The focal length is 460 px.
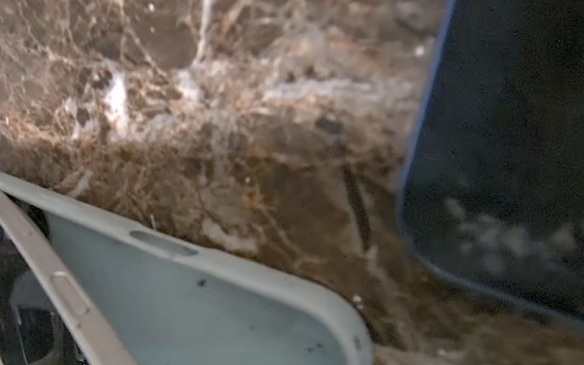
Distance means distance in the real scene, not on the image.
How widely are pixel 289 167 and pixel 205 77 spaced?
0.091 feet

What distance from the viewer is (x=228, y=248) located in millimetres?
113

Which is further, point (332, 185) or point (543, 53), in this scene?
point (332, 185)

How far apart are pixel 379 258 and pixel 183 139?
2.03 inches

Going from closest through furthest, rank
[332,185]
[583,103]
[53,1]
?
[583,103]
[332,185]
[53,1]

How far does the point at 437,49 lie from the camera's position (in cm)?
8.2

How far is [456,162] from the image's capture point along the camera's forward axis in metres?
0.083

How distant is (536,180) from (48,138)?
4.95 inches

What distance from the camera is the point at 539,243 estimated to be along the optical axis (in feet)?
0.263

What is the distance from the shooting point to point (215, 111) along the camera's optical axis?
109mm

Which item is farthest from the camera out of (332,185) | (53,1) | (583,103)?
(53,1)

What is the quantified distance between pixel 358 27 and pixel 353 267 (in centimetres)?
4.3

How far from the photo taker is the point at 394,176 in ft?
0.310

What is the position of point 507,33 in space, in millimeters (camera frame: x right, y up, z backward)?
(27, 18, -78)

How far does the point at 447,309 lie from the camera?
9.4 cm

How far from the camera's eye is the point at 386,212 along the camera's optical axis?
0.316ft

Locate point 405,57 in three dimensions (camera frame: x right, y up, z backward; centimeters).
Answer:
(1.7, 1.9, -9.1)

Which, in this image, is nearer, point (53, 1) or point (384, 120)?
point (384, 120)

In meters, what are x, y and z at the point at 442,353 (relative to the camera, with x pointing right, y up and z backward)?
(0.027, -0.031, -0.096)

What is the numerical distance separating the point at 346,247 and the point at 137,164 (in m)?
0.059

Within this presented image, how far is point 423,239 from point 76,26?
4.02 inches

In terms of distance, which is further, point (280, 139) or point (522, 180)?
point (280, 139)

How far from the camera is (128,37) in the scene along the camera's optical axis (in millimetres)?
116
